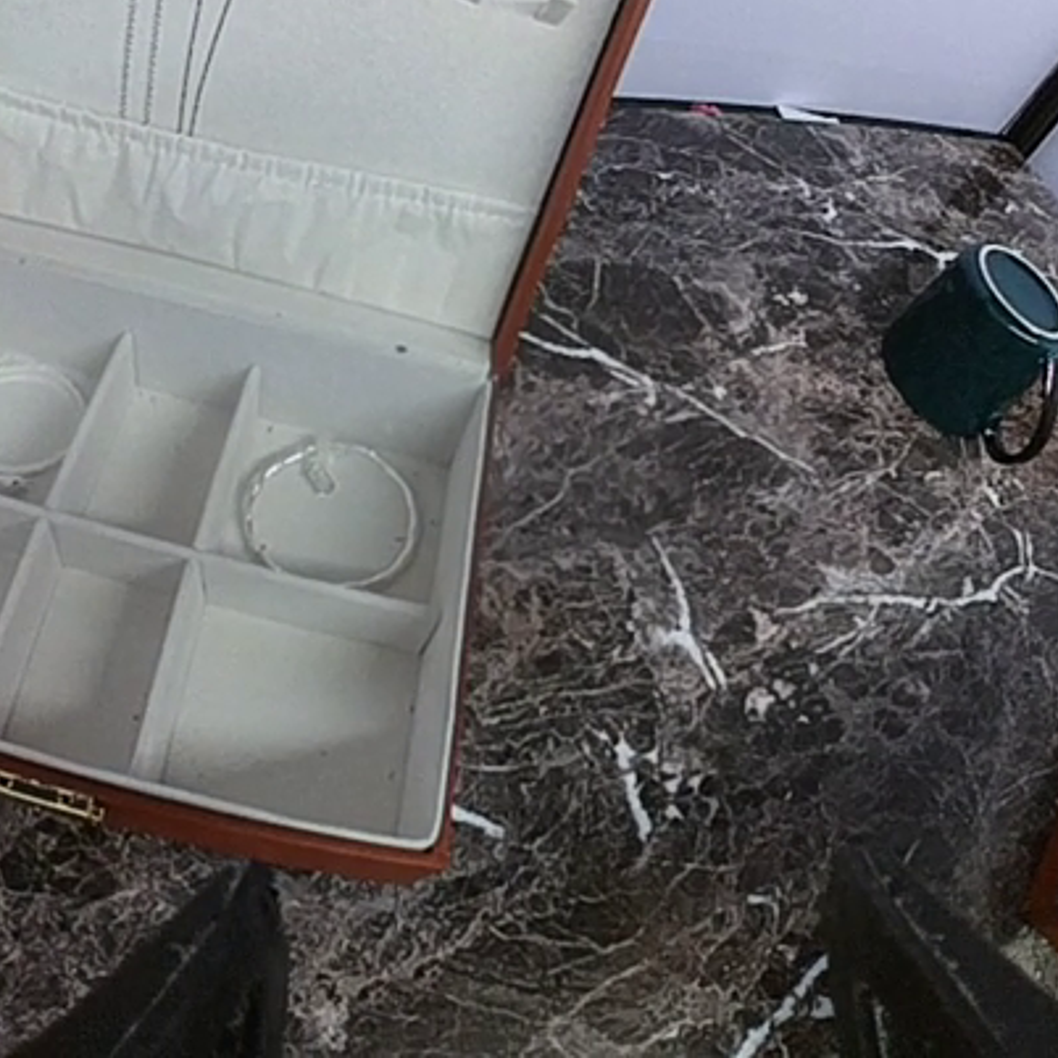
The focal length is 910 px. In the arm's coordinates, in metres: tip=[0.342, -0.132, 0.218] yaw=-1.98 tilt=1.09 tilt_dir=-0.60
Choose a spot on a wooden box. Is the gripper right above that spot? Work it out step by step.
Wooden box: pixel (272, 64)
Spot straight below the gripper: (336, 969)
Gap right in the picture ≈ -0.071 m
Gap up in the picture ≈ 0.244 m
Picture right, in the arm's axes = (cos(yaw), sin(yaw)) = (cos(-1.98), sin(-1.98)) = (-0.398, -0.917)
Picture up, in the arm's axes = (-sin(yaw), cos(yaw)) = (0.917, -0.398)
Move = gap right × picture right + gap up × picture up = -0.071 × (-0.398, -0.917) + 0.244 × (0.917, -0.398) = (0.252, -0.032) m
New position = tip + move = (0.342, -0.132) + (0.252, -0.032) = (0.594, -0.164) m
Distance to move = √(0.252² + (-0.032)²) = 0.254 m
Lined up (within 0.02 m)? 0.254 ≥ 0.02, so no
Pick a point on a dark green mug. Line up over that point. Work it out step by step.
Dark green mug: pixel (985, 332)
Spot straight below the gripper: (336, 969)
Gap right in the picture ≈ 0.297 m
Gap up in the picture ≈ 0.296 m
Picture right, in the arm's axes = (cos(yaw), sin(yaw)) = (cos(-1.98), sin(-1.98)) = (-0.398, -0.917)
Picture up, in the arm's axes = (-sin(yaw), cos(yaw)) = (0.917, -0.398)
Move = gap right × picture right + gap up × picture up = 0.297 × (-0.398, -0.917) + 0.296 × (0.917, -0.398) = (0.153, -0.390) m
New position = tip + move = (0.342, -0.132) + (0.153, -0.390) = (0.495, -0.522) m
Distance to move = √(0.153² + (-0.390)²) = 0.419 m
Already lined up (within 0.02 m)? 0.419 ≥ 0.02, so no
